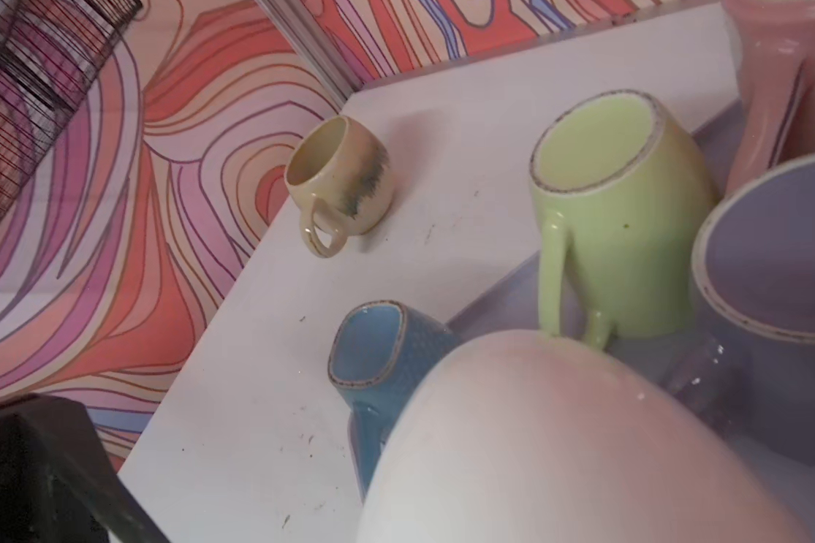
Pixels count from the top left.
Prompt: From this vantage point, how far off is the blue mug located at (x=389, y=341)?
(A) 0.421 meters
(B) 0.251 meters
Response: B

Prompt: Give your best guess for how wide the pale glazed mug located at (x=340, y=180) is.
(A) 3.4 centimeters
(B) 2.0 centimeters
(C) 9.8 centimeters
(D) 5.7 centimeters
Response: C

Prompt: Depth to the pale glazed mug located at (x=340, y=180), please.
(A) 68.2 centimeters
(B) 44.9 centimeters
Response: B

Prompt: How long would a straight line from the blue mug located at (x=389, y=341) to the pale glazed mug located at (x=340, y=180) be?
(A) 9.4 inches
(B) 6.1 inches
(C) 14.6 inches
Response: A

